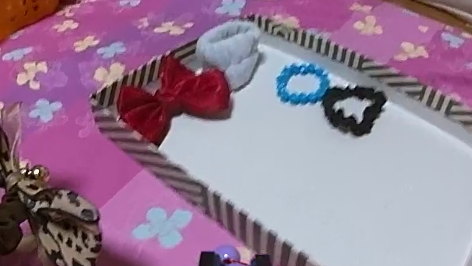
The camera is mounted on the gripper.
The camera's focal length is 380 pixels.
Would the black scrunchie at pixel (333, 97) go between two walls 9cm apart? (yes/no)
Yes

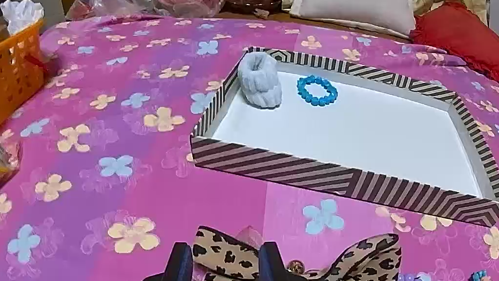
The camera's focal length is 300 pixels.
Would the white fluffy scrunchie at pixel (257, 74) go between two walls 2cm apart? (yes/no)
No

